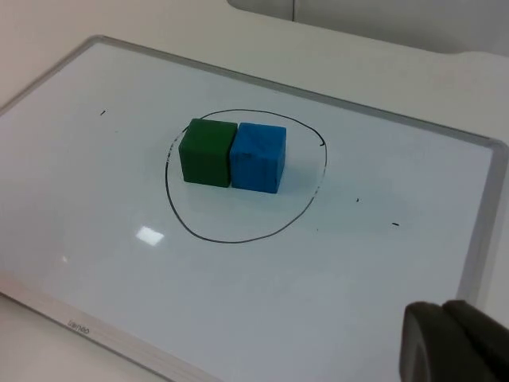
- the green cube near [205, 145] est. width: 0.050 metres
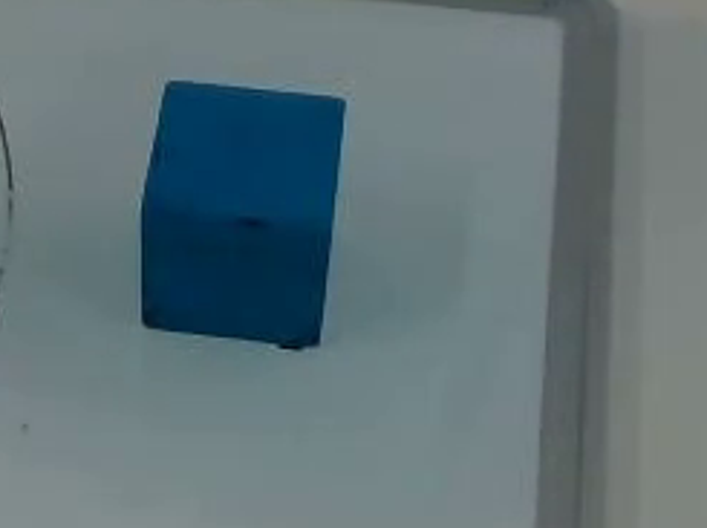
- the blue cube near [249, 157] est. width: 0.048 metres
